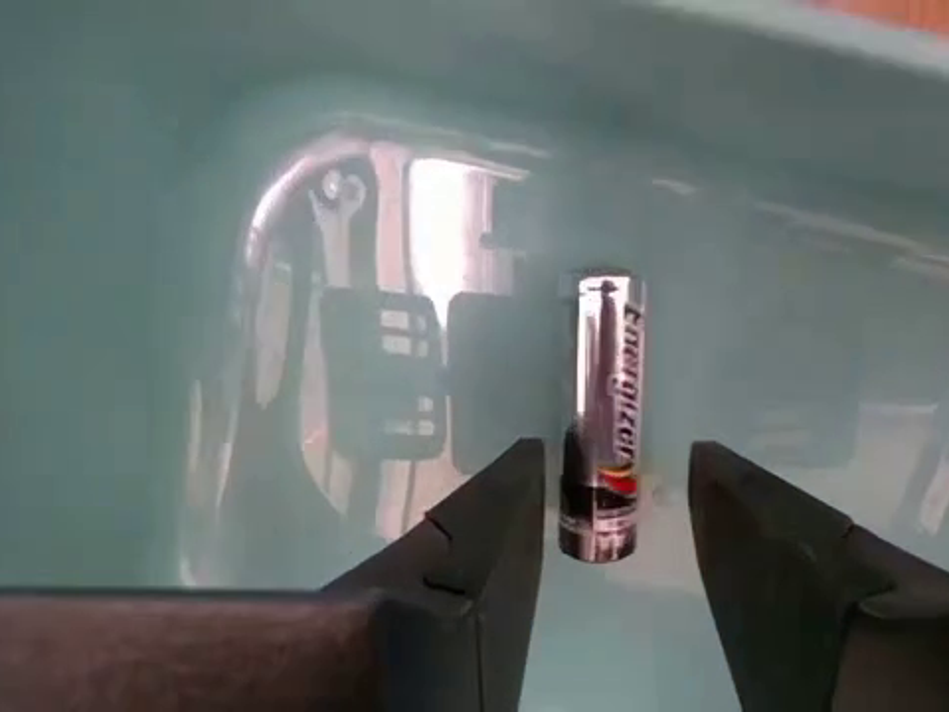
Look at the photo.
Does the extended centerline of the gripper come within 0.023m of the silver battery? Answer: yes
What's the z-distance of the silver battery from the camera? Round it. Answer: Close to 0.11m.
